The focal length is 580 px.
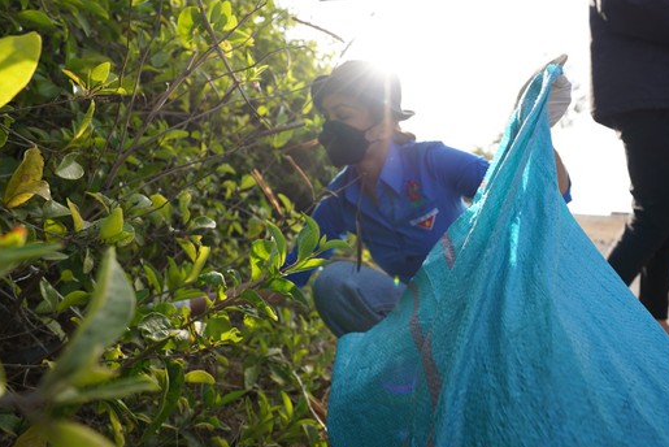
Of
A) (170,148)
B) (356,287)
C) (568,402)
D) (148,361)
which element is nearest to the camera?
(568,402)

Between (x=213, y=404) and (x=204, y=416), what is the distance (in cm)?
15

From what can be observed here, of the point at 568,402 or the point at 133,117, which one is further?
the point at 133,117

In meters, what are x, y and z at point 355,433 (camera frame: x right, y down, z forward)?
(0.04, 0.34, 0.96)

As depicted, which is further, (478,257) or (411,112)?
(411,112)

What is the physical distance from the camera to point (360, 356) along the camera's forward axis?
1.04 meters

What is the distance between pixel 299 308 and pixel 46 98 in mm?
1237

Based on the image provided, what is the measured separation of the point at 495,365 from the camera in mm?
714

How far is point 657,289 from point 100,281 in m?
2.10

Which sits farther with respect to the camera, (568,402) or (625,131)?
(625,131)

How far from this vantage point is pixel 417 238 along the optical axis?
1727 millimetres

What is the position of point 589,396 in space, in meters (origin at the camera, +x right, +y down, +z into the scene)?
(0.29, 0.20, 0.65)

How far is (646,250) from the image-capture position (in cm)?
179

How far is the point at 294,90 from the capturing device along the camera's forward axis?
4.14 ft

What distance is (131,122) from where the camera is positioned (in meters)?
1.30

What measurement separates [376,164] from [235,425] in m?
0.78

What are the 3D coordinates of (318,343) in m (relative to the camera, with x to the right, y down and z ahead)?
(-0.05, 0.42, 2.08)

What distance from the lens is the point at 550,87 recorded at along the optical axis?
39.3 inches

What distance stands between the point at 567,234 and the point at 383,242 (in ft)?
3.17

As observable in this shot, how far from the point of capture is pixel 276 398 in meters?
1.60

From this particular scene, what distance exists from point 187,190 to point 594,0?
150cm

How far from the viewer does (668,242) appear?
1.93 metres

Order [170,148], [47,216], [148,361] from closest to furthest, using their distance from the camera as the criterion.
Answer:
1. [47,216]
2. [148,361]
3. [170,148]
